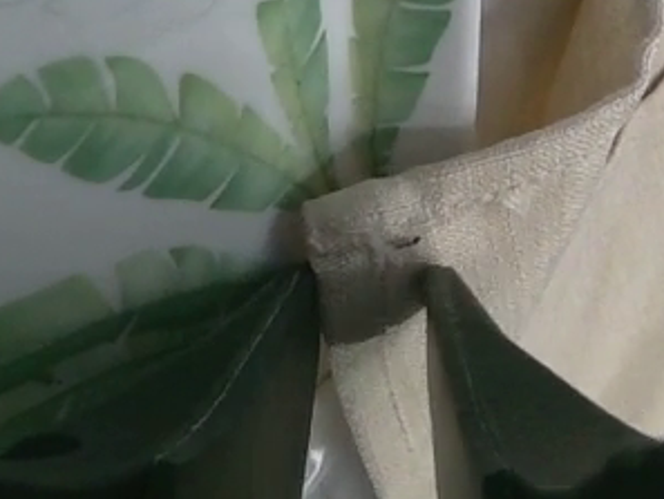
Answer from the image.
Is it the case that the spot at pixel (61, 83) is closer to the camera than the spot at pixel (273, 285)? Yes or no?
Yes
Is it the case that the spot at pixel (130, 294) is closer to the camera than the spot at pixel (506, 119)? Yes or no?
Yes
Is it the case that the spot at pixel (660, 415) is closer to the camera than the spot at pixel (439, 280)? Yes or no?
No
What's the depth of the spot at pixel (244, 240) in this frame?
About 13.8 cm
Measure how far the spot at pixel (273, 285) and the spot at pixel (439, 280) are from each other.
About 2.7 cm
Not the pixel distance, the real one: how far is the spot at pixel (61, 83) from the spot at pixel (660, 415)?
About 29.5 cm
